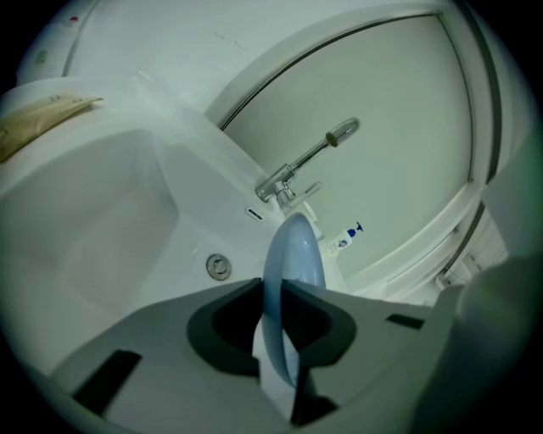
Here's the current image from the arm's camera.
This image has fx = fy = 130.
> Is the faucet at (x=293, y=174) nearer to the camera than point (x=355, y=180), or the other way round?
faucet at (x=293, y=174)
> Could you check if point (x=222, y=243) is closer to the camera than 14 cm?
no
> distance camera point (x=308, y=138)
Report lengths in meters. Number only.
0.432
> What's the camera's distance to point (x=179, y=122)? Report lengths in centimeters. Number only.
21.7
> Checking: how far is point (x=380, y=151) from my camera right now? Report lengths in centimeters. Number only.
44.5
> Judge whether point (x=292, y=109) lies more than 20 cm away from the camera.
yes
